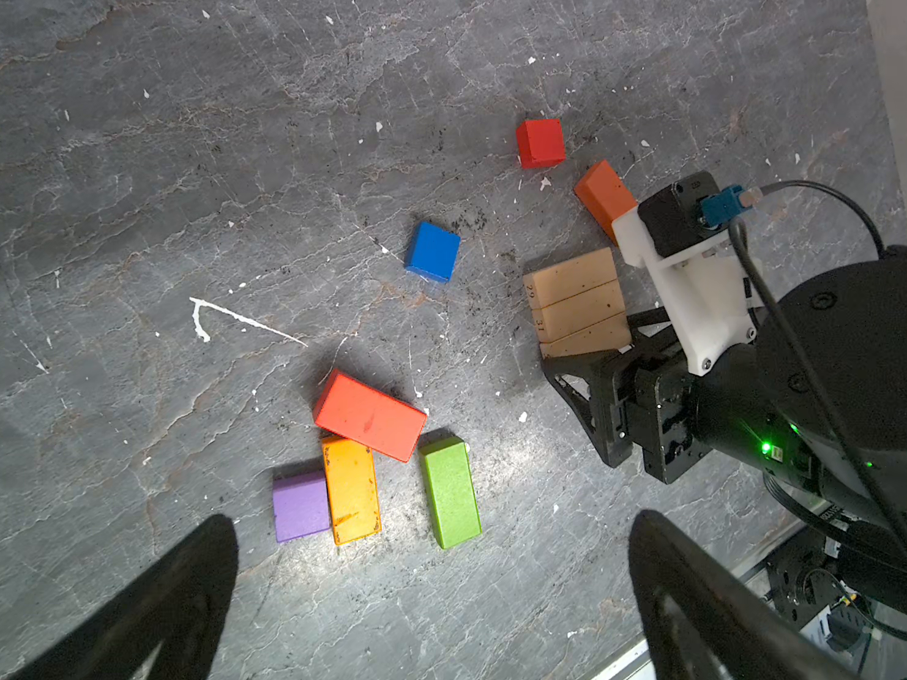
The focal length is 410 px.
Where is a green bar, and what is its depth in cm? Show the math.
Pixel: (442, 456)
Endpoints: (429, 497), (473, 488)
Size in pixels = √((473 - 429)² + (497 - 488)²) = 45 px
True size ≈ 3.0 cm
Distance from the camera = focal length · true size / size in pixels = 410 · 3.0 / 45 = 27.3 cm
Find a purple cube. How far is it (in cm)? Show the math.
Pixel: (298, 494)
Endpoints: (274, 510), (327, 503)
Size in pixels = √((327 - 274)² + (510 - 503)²) = 53 px
True size ≈ 3.0 cm
Distance from the camera = focal length · true size / size in pixels = 410 · 3.0 / 53 = 23.2 cm
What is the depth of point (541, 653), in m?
0.306
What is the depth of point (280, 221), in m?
0.254
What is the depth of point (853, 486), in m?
0.134
